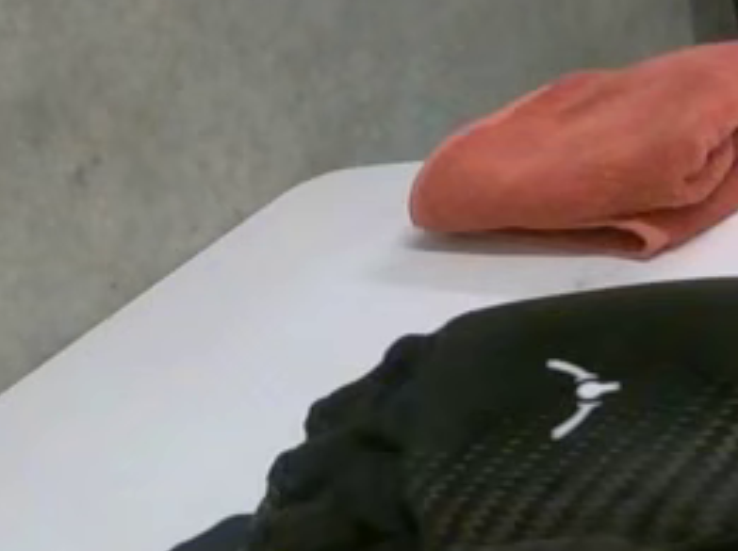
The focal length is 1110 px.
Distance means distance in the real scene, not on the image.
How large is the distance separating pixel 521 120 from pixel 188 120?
12.54 inches

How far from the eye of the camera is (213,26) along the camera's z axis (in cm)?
93.9

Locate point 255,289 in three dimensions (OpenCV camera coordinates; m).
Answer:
(-0.081, 0.010, 0.789)

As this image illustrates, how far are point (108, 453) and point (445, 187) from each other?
0.864ft

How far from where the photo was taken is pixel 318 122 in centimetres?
104.3

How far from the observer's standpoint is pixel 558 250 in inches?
26.42

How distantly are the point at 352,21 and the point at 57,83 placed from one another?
0.356 meters

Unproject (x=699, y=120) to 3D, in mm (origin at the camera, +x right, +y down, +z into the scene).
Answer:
(177, -84, 611)

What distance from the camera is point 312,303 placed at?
0.723 meters

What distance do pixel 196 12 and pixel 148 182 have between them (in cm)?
15.5

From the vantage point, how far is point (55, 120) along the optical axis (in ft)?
2.669

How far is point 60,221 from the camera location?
817 millimetres

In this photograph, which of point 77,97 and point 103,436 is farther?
point 77,97

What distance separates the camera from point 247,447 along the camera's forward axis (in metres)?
0.570

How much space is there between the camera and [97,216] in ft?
2.767

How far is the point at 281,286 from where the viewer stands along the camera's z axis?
0.779 meters

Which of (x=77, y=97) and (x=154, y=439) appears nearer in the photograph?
(x=154, y=439)

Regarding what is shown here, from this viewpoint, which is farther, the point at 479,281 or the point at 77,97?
the point at 77,97

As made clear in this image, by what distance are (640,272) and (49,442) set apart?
14.11 inches

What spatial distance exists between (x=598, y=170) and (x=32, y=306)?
0.417m

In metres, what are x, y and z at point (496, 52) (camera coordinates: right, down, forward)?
(0.143, -0.254, 1.277)
